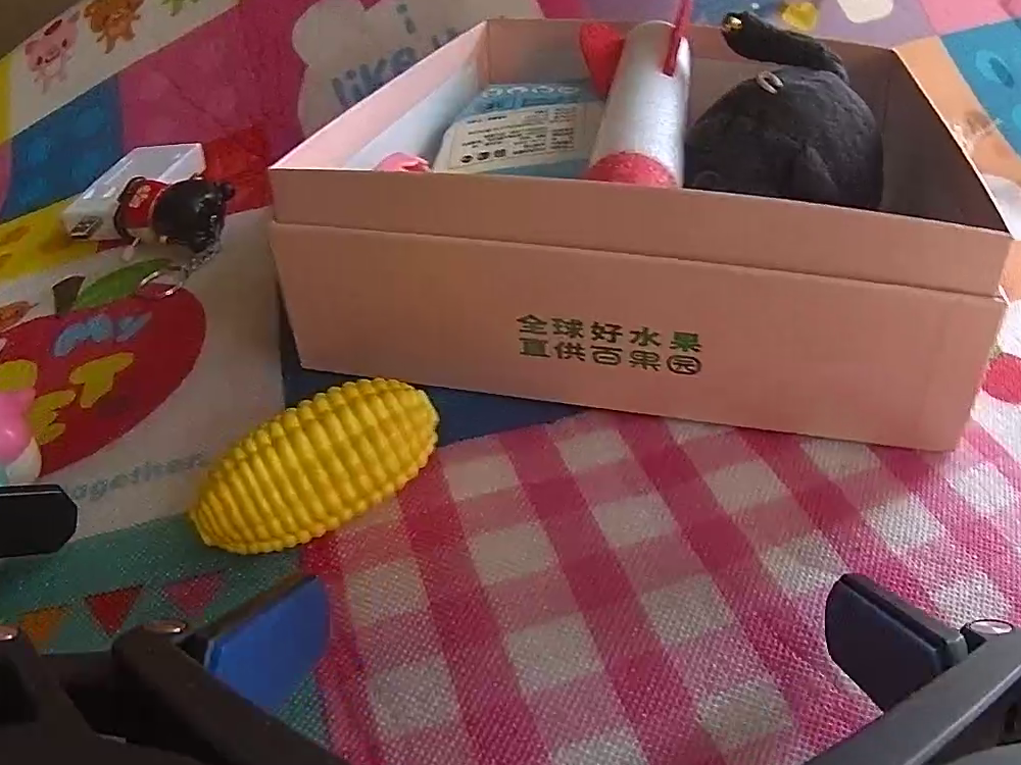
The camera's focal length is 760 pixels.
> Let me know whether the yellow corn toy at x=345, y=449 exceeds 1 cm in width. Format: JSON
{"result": true}
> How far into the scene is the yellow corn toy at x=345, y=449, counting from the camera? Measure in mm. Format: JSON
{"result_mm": 167}
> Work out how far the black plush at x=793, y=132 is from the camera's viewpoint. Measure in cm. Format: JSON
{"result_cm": 22.2}
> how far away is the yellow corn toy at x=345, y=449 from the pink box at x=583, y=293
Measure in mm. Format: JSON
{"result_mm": 71}
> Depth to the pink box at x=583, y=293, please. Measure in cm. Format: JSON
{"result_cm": 19.3}
